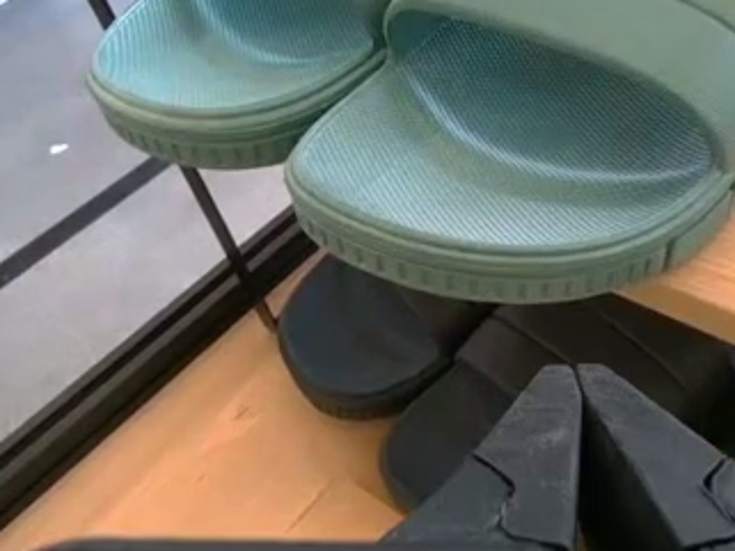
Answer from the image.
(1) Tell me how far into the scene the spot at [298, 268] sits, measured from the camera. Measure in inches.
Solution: Roughly 15.8 in.
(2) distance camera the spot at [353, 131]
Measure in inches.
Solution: About 7.5 in.
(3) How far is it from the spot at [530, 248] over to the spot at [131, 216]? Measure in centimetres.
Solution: About 161.5 cm apart.
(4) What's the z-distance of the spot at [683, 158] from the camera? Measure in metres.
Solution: About 0.170 m from the camera.
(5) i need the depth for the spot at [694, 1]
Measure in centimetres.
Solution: That's 16.2 cm.
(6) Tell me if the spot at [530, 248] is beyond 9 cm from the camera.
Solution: yes
